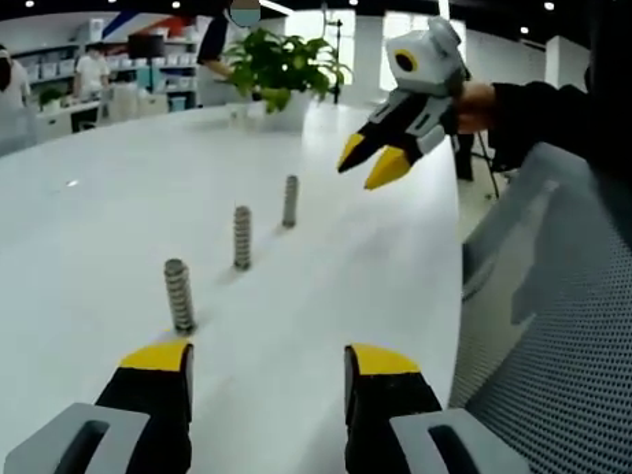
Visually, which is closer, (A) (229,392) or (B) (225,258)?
(A) (229,392)

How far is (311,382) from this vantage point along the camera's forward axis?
0.17 meters

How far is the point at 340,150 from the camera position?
693 millimetres

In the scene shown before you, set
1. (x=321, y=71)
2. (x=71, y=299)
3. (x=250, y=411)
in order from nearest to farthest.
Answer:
(x=250, y=411), (x=71, y=299), (x=321, y=71)

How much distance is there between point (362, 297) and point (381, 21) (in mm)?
5282

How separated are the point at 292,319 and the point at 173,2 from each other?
18.652ft

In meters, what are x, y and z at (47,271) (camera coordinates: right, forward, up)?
(-0.260, 0.193, -0.043)

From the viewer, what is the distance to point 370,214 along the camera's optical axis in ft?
1.27

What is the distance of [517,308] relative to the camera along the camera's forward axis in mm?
209

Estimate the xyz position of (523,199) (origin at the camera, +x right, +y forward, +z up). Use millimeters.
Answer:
(243, 273, 36)

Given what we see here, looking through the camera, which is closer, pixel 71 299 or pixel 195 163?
pixel 71 299

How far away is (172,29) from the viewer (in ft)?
11.96

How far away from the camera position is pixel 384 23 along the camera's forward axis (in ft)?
12.72

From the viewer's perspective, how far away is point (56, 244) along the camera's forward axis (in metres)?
0.23

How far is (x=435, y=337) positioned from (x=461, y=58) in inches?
10.53

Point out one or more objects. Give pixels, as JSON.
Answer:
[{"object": "grey mesh chair", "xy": [581, 323]}]

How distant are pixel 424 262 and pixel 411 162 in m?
0.11

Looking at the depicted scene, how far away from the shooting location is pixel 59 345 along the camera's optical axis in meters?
0.14
